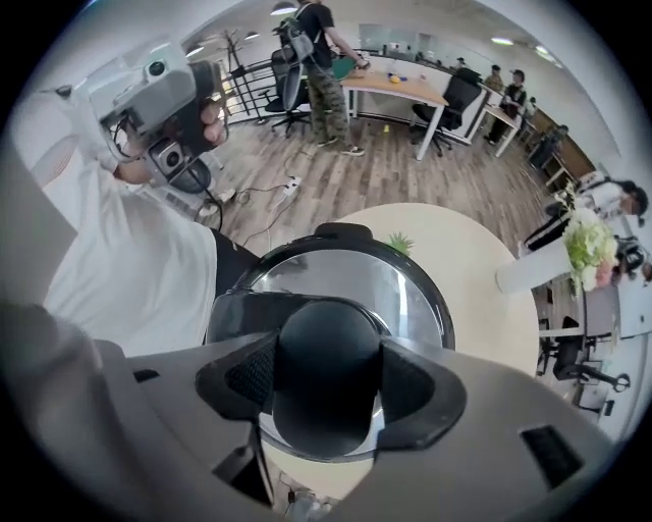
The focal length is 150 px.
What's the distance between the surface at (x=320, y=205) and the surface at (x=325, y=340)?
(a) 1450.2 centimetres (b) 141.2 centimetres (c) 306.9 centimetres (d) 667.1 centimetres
(b) 141.2 centimetres
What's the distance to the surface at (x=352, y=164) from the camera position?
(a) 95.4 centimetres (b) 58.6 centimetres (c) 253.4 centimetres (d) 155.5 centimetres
(d) 155.5 centimetres
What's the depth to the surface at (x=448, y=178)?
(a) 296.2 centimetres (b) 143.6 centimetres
(b) 143.6 centimetres
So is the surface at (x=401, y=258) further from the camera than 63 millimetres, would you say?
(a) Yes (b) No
(a) Yes
